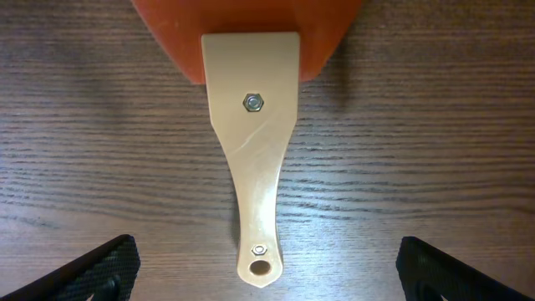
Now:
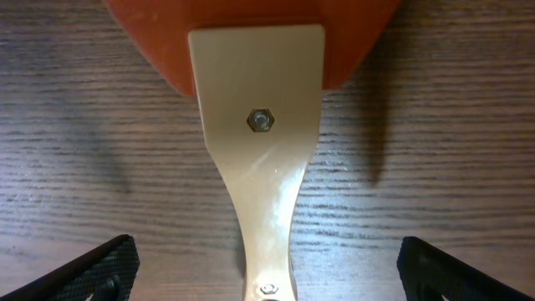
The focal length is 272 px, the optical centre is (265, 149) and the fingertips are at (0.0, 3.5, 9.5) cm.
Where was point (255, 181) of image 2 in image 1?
[248, 154]
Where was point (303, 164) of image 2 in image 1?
[286, 139]
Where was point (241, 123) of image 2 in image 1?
[238, 104]
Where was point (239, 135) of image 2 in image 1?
[236, 114]
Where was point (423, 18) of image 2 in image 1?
[374, 29]
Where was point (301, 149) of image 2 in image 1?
[284, 126]
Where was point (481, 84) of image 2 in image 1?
[421, 80]
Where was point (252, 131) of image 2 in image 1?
[246, 111]
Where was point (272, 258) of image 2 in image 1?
[261, 221]
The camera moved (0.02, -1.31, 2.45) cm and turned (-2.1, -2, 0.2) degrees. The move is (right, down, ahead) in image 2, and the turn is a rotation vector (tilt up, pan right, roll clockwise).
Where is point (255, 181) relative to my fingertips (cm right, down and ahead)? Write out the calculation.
In image 1: (248, 154)
Lens distortion: small
With the camera's turn undone = (248, 154) rotated by (2.1, 2, -0.2) degrees = (258, 144)
Parallax in y = 144 - 181 = -37 px
Pixels from centre = 144 - 149 = -5 px
Depth = (focal length × move down - pixels from centre × move ahead) / parallax = (272 × (-1.31) - (-5) × 2.45) / (-37) = (-356.32 - (-12.25)) / (-37) = -344.07 / (-37) = 9.3 cm
Right of the camera = (x - centre x) × depth / focal length = (255 - 265) × 9.3 / 272 = -0.3 cm
Down from the camera = (y - centre y) × depth / focal length = (181 - 149) × 9.3 / 272 = 1.1 cm
Offset = (right, down, depth) - fingertips = (-0.3, 1.1, 9.3) - (0.0, 3.5, 9.5) = (-0.3, -2.4, -0.2) cm
Between the fingers? no
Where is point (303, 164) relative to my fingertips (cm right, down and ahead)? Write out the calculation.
In image 1: (286, 139)
Lens distortion: small
With the camera's turn undone = (286, 139) rotated by (2.1, 2, -0.2) degrees = (296, 129)
Parallax in y = 129 - 164 = -35 px
Pixels from centre = 129 - 149 = -20 px
Depth = (focal length × move down - pixels from centre × move ahead) / parallax = (272 × (-1.31) - (-20) × 2.45) / (-35) = (-356.32 - (-49)) / (-35) = -307.32 / (-35) = 8.8 cm
Right of the camera = (x - centre x) × depth / focal length = (303 - 265) × 8.8 / 272 = 1.2 cm
Down from the camera = (y - centre y) × depth / focal length = (164 - 149) × 8.8 / 272 = 0.5 cm
Offset = (right, down, depth) - fingertips = (1.2, 0.5, 8.8) - (0.0, 3.5, 9.5) = (1.2, -3.0, -0.7) cm
Between the fingers? no
